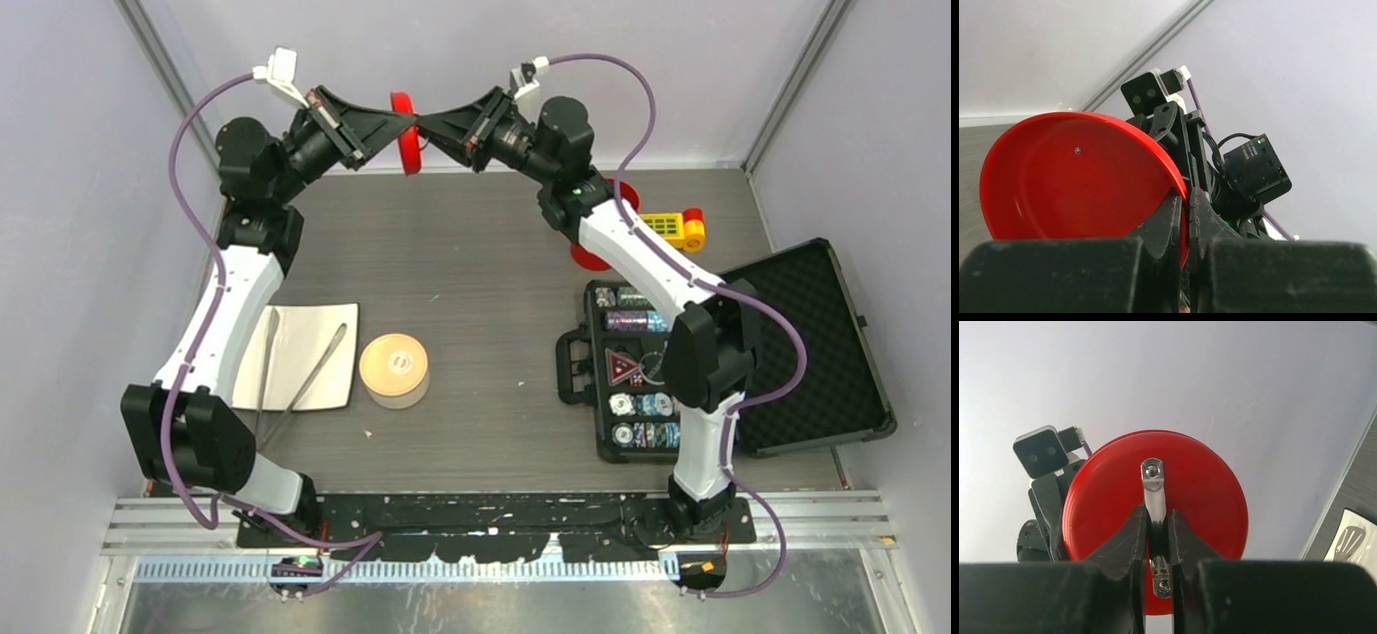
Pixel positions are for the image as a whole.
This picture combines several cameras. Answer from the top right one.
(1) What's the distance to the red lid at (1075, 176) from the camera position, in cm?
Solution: 16.1 centimetres
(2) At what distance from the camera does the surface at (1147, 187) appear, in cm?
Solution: 15.3 centimetres
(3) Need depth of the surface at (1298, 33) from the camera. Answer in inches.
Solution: 28.0 inches
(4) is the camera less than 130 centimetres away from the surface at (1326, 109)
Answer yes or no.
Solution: yes
